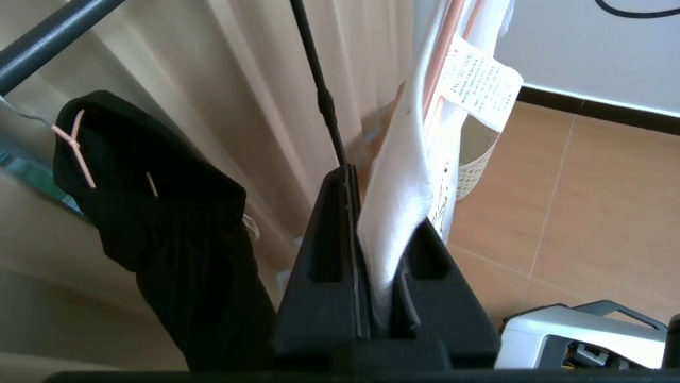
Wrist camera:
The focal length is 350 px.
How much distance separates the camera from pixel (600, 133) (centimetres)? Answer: 140 centimetres
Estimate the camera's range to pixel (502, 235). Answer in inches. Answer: 51 inches
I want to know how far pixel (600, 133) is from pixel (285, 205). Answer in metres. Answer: 1.31 metres
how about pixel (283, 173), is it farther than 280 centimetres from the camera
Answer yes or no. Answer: no
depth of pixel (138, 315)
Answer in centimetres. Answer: 78 centimetres
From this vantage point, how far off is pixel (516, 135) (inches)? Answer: 59 inches
